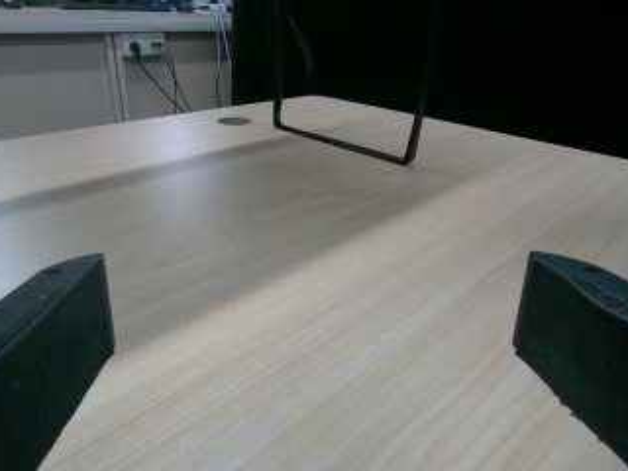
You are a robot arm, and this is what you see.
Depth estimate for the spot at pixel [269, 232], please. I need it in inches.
Around 11.9in.

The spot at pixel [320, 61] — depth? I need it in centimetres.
Around 147.7cm.

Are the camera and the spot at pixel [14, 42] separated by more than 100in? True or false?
False.

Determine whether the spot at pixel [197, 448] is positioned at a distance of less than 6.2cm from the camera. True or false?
False.

